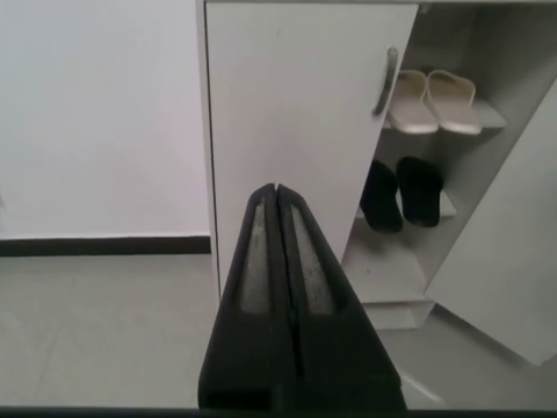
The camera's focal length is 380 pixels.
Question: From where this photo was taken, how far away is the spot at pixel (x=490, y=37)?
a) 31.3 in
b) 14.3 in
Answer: a) 31.3 in

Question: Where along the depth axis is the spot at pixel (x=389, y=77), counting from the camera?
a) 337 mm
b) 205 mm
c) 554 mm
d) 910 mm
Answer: c) 554 mm

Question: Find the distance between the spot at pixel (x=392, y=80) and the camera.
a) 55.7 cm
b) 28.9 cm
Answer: a) 55.7 cm

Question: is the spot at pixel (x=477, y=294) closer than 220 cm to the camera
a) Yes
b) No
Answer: a) Yes

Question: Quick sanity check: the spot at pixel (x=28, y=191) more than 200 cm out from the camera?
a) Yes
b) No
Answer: b) No

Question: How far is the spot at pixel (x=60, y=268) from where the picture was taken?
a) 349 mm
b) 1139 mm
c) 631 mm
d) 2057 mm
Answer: b) 1139 mm

